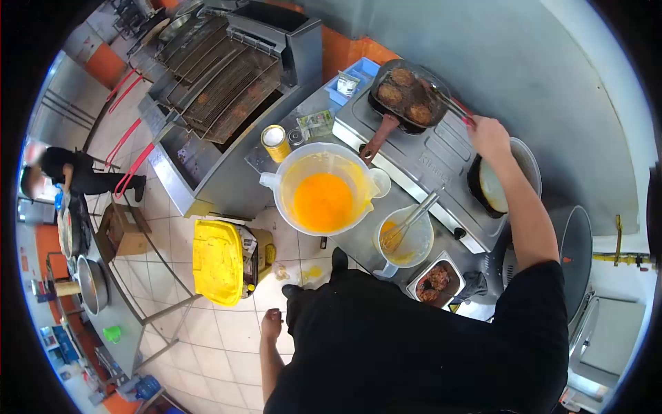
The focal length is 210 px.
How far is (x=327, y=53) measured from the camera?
0.86m

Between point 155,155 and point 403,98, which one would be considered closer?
point 403,98

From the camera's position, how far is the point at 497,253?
0.71 metres

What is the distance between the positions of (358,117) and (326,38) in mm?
601

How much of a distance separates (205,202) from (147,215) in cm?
162.8

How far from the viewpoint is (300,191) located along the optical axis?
62.2cm

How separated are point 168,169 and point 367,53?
1.04 metres

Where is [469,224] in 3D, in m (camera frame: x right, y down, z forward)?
(0.422, 0.032, 0.613)

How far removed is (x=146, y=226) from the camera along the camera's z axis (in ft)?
4.82

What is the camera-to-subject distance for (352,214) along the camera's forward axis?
61.4cm

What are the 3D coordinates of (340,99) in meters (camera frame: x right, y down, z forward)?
(-0.005, -0.412, 0.675)

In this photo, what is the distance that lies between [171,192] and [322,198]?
60.2cm

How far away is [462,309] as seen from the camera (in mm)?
697

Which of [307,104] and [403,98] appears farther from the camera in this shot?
[307,104]

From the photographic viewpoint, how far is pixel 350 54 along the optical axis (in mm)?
803

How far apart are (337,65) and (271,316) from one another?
3.837 ft

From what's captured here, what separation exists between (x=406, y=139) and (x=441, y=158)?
5.14 inches

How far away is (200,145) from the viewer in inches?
28.08

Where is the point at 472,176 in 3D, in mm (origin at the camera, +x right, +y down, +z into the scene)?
(446, -133, 616)

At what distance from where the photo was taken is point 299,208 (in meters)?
0.61
